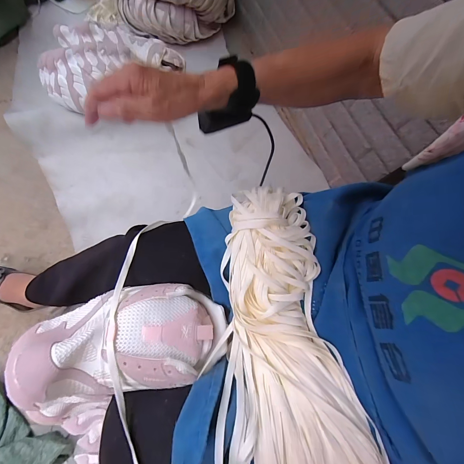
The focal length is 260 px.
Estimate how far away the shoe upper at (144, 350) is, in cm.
31.5
